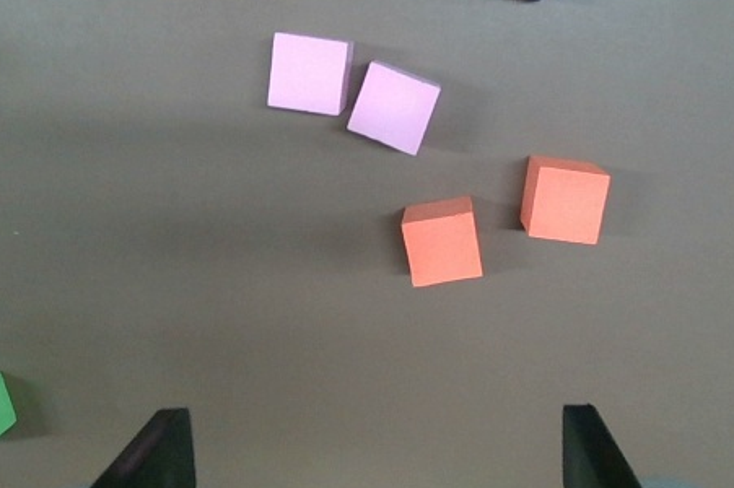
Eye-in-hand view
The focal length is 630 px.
(1) Does the orange block located at (440, 233) appear on the right-hand side relative to the gripper? True or false?
Solution: True
(2) For a student exercise: find the displacement, in the gripper frame, from the fingertips to the pink cube located at (310, 65). I need it in millimeters.
Solution: Roughly 74 mm to the left, 116 mm up and 361 mm forward.
(3) depth of the orange block located at (440, 233)
I need it in millimeters.
Solution: It's about 539 mm away.
